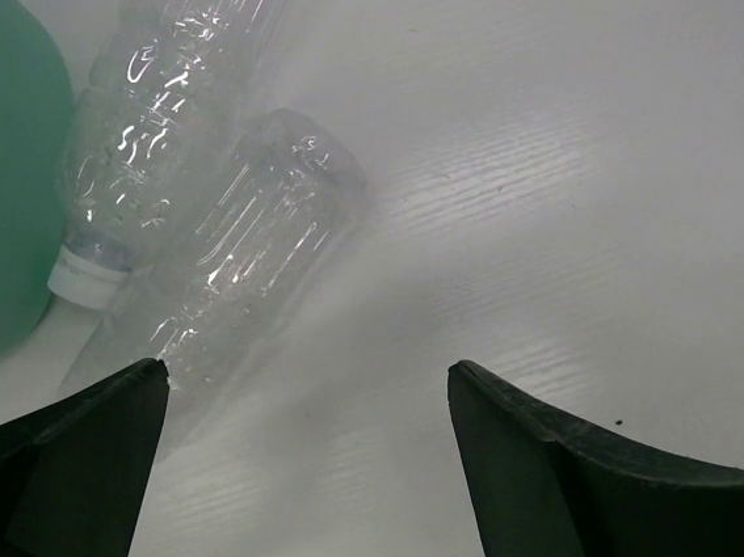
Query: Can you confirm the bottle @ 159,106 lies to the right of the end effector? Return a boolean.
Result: false
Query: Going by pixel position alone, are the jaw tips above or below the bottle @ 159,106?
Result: below
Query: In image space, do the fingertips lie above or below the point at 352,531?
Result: above
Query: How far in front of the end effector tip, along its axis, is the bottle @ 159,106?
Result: around 0.139m
